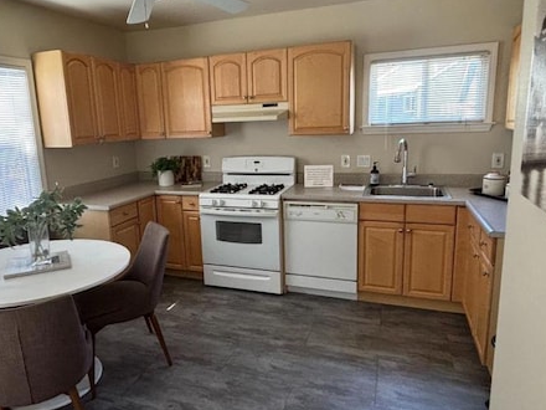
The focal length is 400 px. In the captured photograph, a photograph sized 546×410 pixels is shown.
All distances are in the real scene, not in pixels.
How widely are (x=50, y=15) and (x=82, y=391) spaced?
3.08 m

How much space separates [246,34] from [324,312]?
273 centimetres

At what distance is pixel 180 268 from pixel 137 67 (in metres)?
2.13

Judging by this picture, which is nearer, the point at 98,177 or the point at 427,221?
the point at 427,221

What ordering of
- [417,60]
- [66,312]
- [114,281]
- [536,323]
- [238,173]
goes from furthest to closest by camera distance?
[238,173] > [417,60] > [114,281] > [66,312] > [536,323]

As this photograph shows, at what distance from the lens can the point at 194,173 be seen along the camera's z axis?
14.2 feet

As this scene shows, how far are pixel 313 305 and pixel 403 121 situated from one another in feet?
5.95

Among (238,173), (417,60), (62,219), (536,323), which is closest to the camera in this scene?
(536,323)

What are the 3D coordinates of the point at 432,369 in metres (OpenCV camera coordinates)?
(0.98, 1.01, 2.57)

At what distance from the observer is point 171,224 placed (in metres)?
3.92

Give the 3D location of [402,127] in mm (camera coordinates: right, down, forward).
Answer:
(1150, -699, 3642)

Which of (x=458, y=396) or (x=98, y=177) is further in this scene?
(x=98, y=177)

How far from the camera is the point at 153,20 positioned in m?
3.82

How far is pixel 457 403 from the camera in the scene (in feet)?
7.46

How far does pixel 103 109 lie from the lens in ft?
11.9

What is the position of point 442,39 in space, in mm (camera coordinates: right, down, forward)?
(1413, -1398, 3425)

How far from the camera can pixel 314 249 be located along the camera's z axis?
3.46 meters

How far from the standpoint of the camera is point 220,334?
297cm

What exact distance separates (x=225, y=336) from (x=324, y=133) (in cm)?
193

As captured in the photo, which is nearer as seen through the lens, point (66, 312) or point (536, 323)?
point (536, 323)

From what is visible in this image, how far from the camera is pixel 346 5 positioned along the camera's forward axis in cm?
359

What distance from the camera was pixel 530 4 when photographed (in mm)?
1339

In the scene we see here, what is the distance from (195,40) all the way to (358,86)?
175 centimetres
